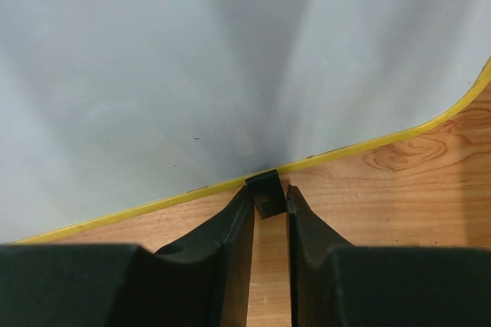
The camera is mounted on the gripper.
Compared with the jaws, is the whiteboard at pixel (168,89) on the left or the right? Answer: Left.
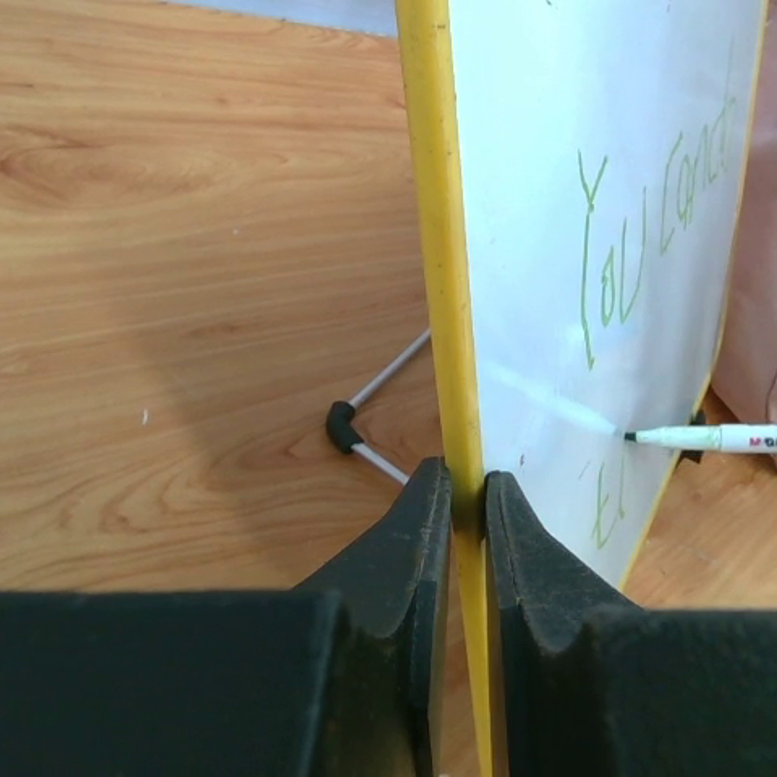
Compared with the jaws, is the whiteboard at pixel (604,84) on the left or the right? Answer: Right.
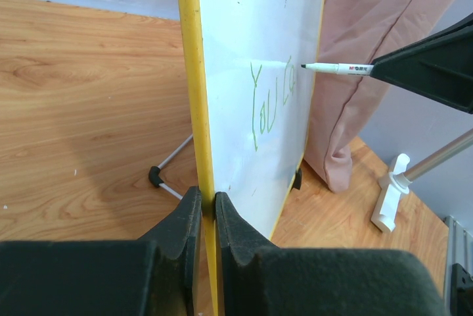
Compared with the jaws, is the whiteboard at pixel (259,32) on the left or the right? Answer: Right.
